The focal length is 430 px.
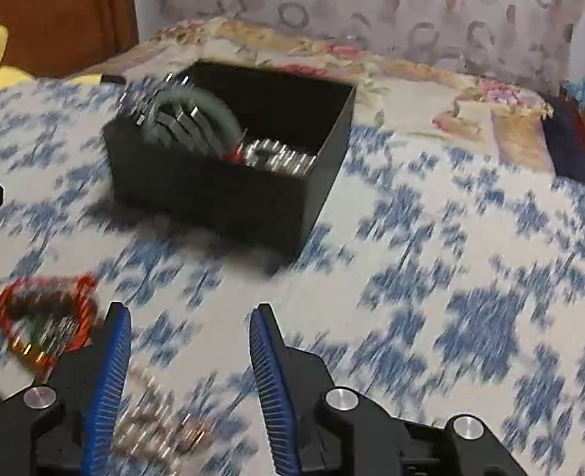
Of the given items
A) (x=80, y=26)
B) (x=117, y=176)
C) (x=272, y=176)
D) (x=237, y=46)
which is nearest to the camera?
(x=272, y=176)

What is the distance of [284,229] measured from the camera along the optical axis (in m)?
0.228

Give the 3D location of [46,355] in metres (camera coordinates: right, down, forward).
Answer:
(-0.114, 0.059, 0.174)

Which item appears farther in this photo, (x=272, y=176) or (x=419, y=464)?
(x=272, y=176)

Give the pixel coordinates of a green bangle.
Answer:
(193,111)

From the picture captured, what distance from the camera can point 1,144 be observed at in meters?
0.314

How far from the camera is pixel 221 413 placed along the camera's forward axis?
170 mm

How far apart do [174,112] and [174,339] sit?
0.149 m

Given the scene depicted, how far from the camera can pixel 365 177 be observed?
30.4 centimetres

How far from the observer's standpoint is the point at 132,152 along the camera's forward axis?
0.229 meters

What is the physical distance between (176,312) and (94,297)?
0.045 metres

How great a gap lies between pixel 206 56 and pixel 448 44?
1.275 meters

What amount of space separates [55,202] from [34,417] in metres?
0.239

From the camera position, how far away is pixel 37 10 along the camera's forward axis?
2.894ft

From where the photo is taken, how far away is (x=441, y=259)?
0.815ft

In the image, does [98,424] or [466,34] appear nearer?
[98,424]

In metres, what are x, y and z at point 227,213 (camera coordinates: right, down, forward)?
(-0.036, -0.014, 0.235)

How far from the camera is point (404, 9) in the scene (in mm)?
1782
